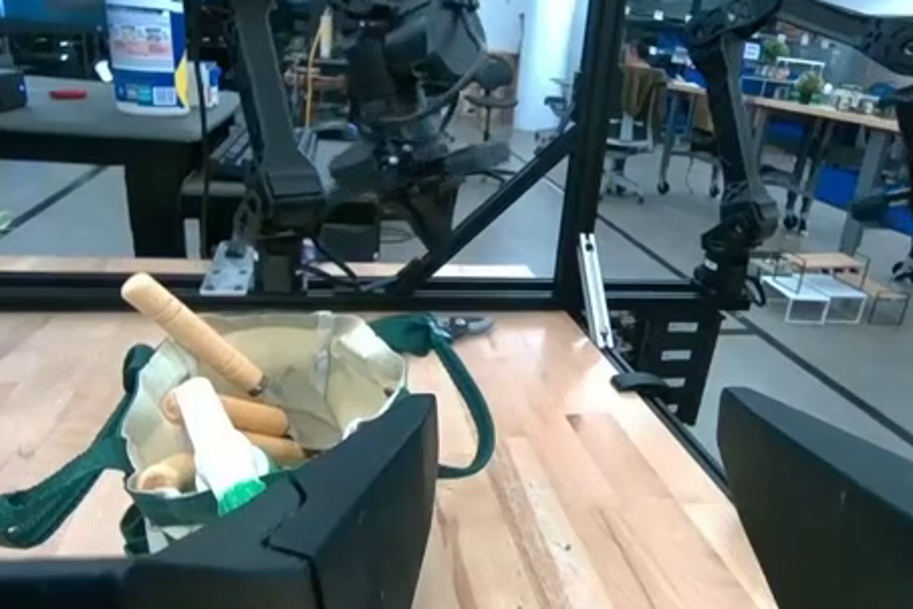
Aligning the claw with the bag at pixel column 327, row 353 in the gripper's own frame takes 123 mm to the left and 109 mm down.
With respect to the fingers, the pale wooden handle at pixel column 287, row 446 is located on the left.
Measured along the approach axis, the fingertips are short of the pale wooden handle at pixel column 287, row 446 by 192 mm.
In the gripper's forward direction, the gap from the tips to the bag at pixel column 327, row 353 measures 260 mm.
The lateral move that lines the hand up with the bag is 123 mm to the left.
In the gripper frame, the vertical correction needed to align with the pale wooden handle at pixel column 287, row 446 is 131 mm down.
